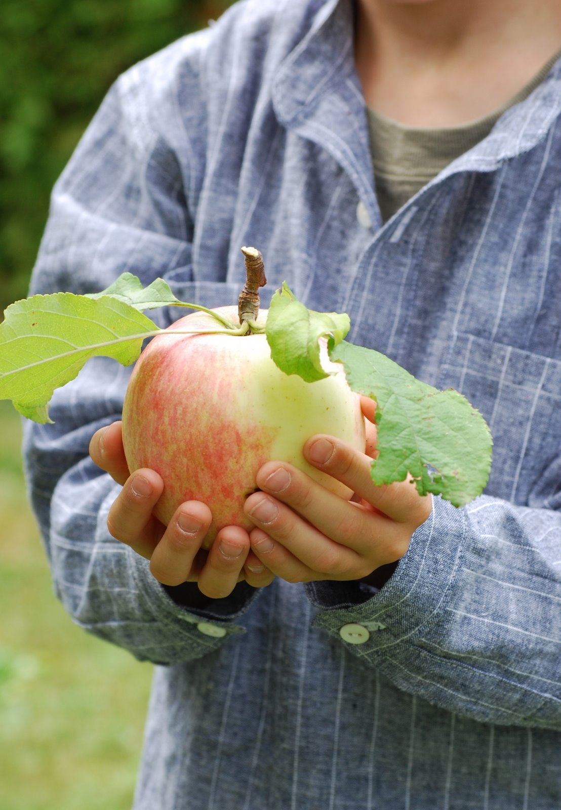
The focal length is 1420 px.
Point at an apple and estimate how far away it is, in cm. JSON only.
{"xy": [227, 415], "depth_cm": 56.1}
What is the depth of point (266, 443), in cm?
56.2
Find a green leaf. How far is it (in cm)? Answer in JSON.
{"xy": [420, 429], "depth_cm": 53.6}
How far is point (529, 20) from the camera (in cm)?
70.9
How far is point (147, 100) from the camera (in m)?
0.790
